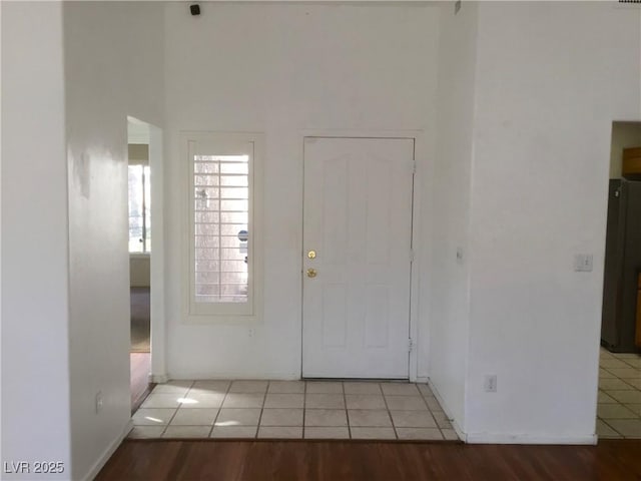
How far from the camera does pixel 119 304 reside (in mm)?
2971

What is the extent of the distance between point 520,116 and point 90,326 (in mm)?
2700

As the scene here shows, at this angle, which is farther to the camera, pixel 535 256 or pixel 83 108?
pixel 535 256

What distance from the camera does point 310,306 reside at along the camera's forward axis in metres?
4.05

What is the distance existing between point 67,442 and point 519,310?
8.44 feet

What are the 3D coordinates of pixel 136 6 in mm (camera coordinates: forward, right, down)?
(3275, -1218, -1551)

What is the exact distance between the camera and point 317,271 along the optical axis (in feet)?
13.2

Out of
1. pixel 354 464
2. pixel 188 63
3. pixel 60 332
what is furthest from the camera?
pixel 188 63

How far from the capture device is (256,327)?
160 inches

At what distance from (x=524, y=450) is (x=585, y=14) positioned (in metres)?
2.63

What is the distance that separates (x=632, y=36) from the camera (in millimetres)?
2934

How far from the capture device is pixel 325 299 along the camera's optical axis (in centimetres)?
405

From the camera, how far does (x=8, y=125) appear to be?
2244 millimetres

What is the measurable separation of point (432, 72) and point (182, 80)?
77.4 inches

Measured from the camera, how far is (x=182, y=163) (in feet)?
13.0

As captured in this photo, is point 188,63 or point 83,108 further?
point 188,63

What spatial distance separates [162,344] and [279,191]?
5.11 feet

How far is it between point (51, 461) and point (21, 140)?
1.51m

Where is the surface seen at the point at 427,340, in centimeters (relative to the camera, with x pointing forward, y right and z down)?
(406, 88, 82)

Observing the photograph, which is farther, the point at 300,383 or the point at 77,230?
the point at 300,383

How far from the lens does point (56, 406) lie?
7.67ft

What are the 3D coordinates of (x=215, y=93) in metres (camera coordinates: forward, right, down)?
(3.91, -0.83, -1.16)

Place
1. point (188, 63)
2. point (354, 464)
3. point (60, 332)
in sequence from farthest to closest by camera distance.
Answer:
point (188, 63) → point (354, 464) → point (60, 332)
